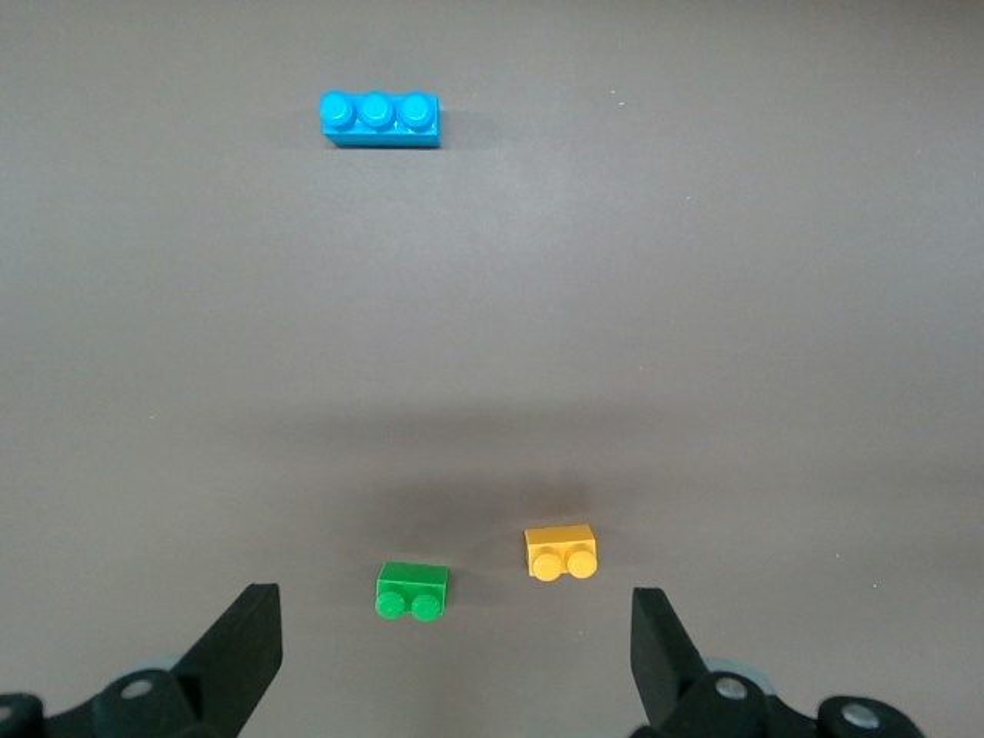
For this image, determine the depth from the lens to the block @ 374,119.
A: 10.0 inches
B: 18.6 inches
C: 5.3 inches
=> B
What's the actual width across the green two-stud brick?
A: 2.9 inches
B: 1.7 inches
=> B
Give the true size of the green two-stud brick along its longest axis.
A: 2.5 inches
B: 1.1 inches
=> A
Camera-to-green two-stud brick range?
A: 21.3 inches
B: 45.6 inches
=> A
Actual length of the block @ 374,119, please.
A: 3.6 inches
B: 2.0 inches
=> A
